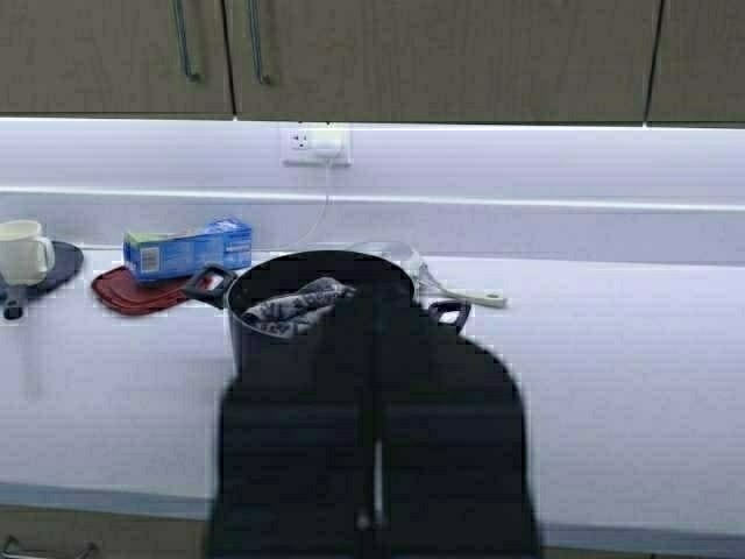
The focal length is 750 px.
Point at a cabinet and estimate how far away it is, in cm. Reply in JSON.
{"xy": [350, 52], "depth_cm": 74.2}
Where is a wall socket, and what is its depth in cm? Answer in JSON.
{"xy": [316, 142], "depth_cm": 111.1}
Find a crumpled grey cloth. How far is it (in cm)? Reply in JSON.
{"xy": [297, 305], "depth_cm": 88.1}
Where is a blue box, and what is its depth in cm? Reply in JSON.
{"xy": [187, 249], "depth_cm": 108.2}
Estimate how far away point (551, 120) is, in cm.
75.2
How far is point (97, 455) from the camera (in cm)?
76.5
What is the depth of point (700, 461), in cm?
75.0
